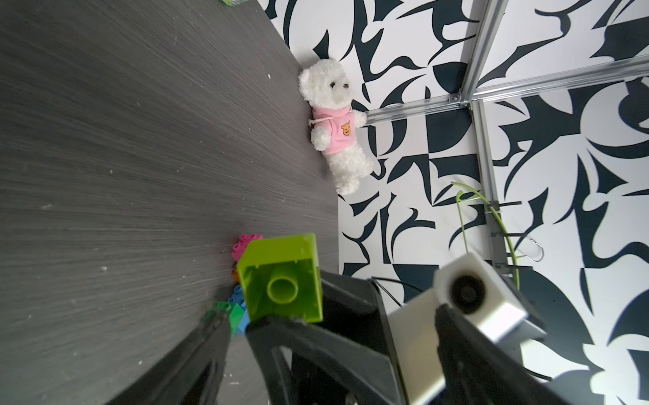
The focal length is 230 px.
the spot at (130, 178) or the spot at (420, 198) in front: The spot at (130, 178).
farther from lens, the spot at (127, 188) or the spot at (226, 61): The spot at (226, 61).
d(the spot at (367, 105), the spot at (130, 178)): 70.6 cm.
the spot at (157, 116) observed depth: 21.8 cm.
